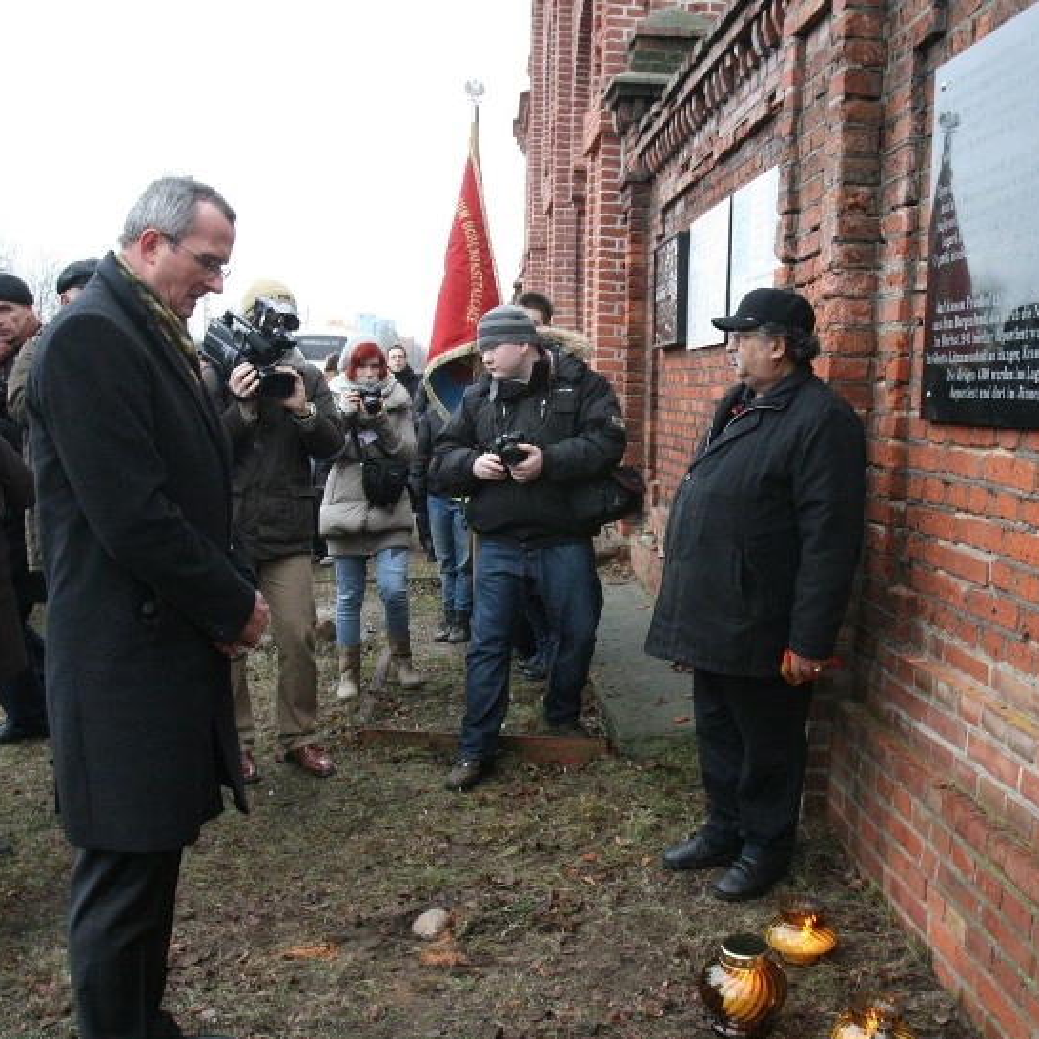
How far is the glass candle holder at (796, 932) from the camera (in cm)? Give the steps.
Edge pixels: (780, 908), (828, 956)
True size ≈ 19.5 cm
Size in the image = √((828 − 780)² + (956 − 908)²) = 68 px
Focal length ≈ 1090 px
Depth = focal length × true size / size in the image = 1090 × 19.5 / 68 = 312.6 cm
